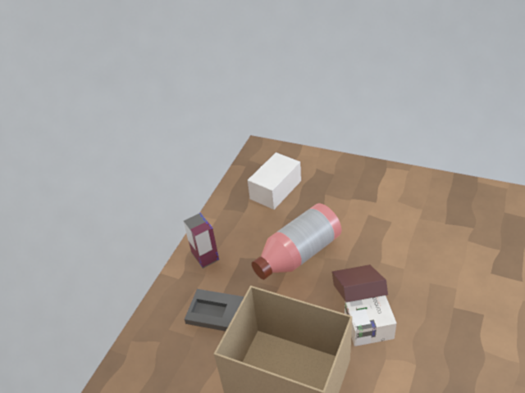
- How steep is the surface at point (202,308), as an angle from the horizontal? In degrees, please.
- 1°.
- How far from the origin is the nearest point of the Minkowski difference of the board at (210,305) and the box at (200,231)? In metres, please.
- 0.044 m.
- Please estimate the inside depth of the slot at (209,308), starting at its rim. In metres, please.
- 0.009 m.
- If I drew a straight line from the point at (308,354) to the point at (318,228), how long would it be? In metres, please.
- 0.178 m.
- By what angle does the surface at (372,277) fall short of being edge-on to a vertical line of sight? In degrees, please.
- 56°.
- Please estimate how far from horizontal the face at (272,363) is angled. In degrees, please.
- 0°.
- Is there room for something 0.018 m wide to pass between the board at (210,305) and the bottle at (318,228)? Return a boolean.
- True
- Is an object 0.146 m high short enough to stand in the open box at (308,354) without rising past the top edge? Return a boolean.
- False
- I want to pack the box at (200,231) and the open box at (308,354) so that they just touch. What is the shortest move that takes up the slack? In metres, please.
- 0.135 m.
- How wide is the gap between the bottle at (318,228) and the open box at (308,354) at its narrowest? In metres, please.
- 0.066 m.
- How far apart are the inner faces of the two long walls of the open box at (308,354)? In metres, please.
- 0.095 m.
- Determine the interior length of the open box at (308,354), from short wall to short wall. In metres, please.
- 0.123 m.
